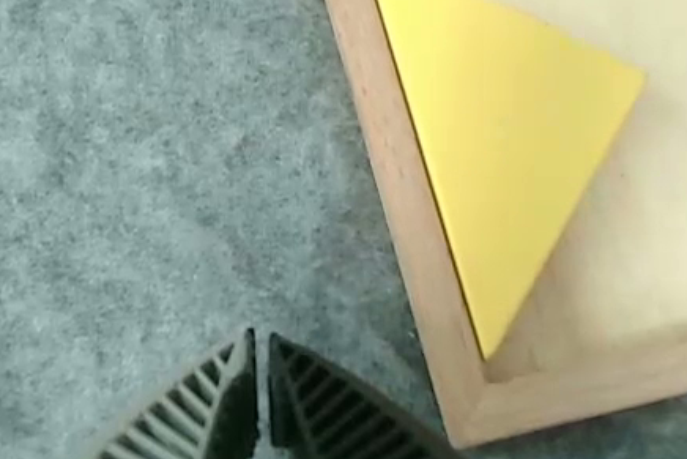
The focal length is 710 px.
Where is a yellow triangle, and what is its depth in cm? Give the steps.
Position in the image: (498, 158)
Opposite edges: (422, 152), (642, 86)
Size in the image = sqrt((642 - 422)^2 + (152 - 86)^2) = 230 px
Actual size: about 4.3 cm
Distance from the camera = focal length * actual size / size in the image = 710 * 4.3 / 230 = 13.3 cm
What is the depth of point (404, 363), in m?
0.14
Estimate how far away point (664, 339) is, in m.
0.13
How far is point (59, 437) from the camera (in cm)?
14.0
